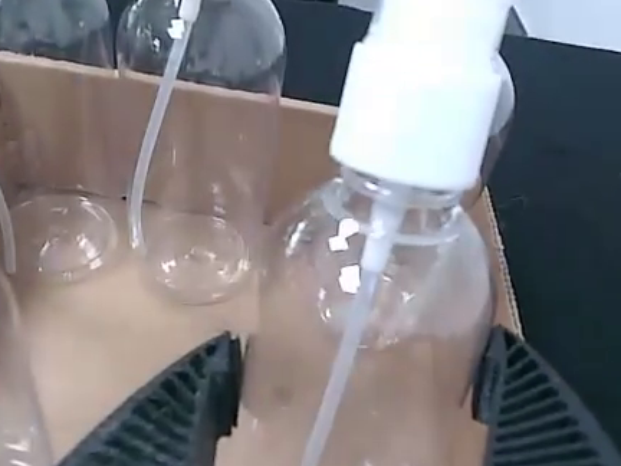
In this picture, how far from the camera is pixel (141, 455)?
=> 3.8 inches
Figure out the depth difference between pixel (301, 97) and the closer pixel (28, 433)
=> 5.7 inches
Distance of pixel (511, 419) from the lens?
=> 3.9 inches
Pixel (210, 335) or pixel (81, 78), which one's closer?
=> pixel (81, 78)
What's the camera depth reading for pixel (184, 33)?
=> 5.9 inches
Straight-line distance, pixel (511, 419) to pixel (141, 455)?
=> 2.2 inches
